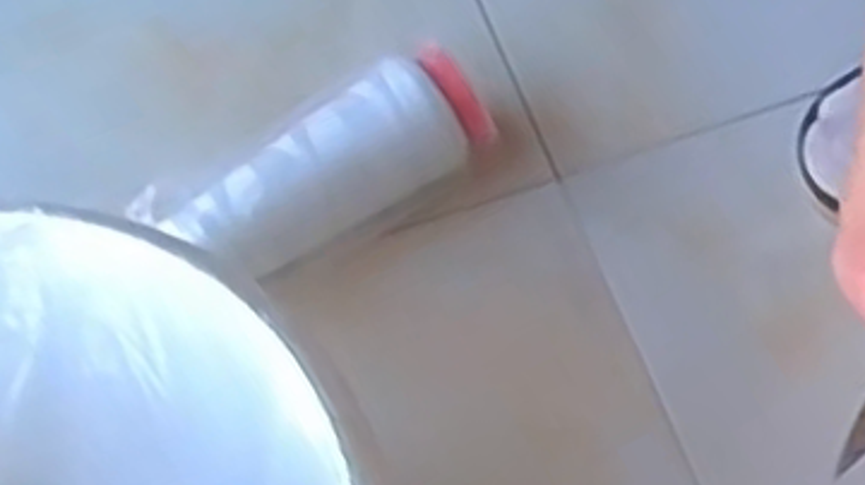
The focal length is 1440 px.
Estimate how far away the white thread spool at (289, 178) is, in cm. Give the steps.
Edges: (166, 236), (462, 70)
Physical size ~ 12.2 cm
Size in pixels = sqrt((462 - 166)**2 + (236 - 70)**2) = 339 px
Depth = focal length * physical size / size in pixels = 1440 * 12.2 / 339 = 51.8 cm
